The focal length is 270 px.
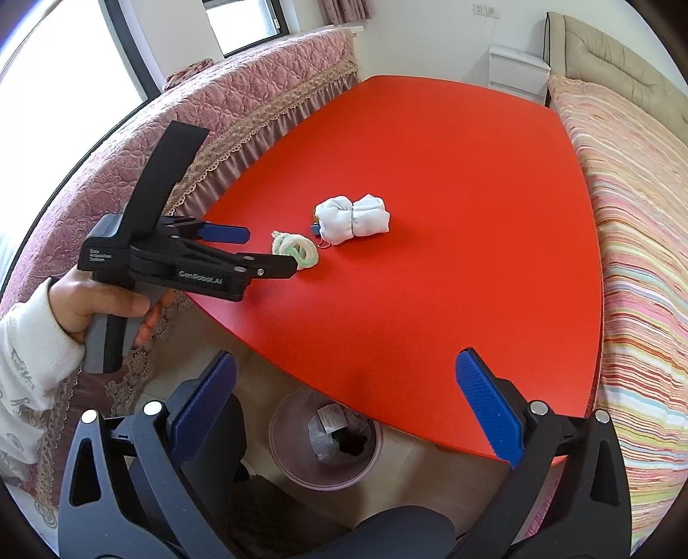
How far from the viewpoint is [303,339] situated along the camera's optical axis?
8.95 inches

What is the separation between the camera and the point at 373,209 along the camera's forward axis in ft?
0.822

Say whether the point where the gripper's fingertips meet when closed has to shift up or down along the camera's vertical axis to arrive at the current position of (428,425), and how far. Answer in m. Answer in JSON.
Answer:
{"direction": "down", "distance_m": 0.074}

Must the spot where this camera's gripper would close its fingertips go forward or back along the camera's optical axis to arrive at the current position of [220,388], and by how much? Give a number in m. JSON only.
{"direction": "back", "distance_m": 0.037}

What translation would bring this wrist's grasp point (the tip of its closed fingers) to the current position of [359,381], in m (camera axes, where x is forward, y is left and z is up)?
(0.070, -0.012, -0.044)

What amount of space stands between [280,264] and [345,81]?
2.121 feet

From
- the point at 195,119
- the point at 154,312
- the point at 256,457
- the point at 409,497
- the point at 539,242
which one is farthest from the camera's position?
the point at 256,457

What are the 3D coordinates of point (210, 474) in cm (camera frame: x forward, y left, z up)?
(24.9, 17.7, -26.1)

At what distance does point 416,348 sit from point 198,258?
0.176 metres

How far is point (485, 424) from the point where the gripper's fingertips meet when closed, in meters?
0.075

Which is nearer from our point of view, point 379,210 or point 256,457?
point 379,210

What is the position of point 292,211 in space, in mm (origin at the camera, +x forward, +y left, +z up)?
(319, 63, 84)

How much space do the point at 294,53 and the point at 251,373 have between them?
0.826m

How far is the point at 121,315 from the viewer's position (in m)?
0.130

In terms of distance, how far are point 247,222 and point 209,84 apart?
260mm

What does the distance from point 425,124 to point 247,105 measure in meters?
0.321

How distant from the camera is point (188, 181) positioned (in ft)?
1.163

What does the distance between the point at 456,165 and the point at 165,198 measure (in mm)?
337

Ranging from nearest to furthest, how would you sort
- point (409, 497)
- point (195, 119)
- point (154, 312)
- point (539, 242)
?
point (154, 312) < point (539, 242) < point (195, 119) < point (409, 497)

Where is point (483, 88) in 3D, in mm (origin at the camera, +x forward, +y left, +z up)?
(473, -356, 485)

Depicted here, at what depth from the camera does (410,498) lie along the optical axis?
456 mm

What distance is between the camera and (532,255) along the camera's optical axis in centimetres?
22.4

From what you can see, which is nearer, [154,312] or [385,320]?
[154,312]

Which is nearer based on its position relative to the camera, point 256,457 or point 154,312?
point 154,312

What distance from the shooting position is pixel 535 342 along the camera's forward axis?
181 millimetres

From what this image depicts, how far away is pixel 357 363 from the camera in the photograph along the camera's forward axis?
208 mm

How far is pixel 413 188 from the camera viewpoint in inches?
11.88
